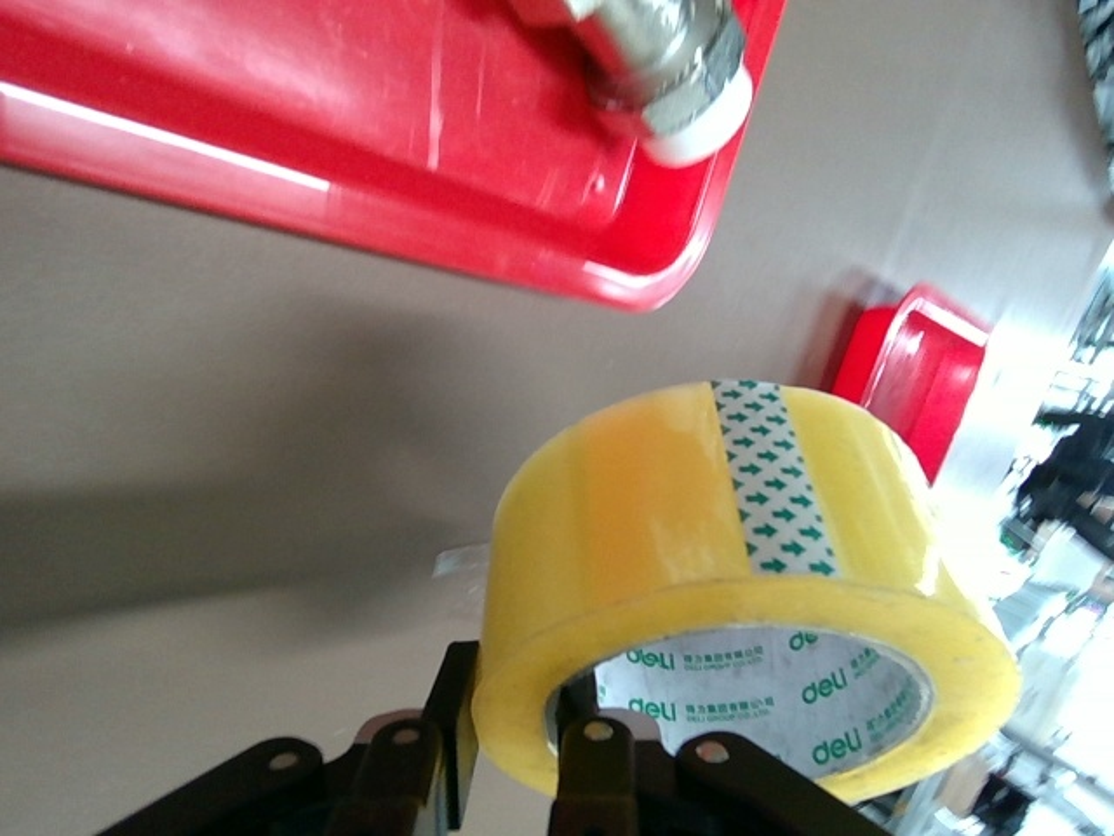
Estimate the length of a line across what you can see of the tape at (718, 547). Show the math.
Real size ~ 8.7 cm
Opposite edges: (489, 582), (966, 596)
Apparent size = sqrt((966 - 489)**2 + (596 - 582)**2) = 477 px
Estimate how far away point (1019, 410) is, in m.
0.96
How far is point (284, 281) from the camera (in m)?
0.18
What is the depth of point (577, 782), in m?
0.10
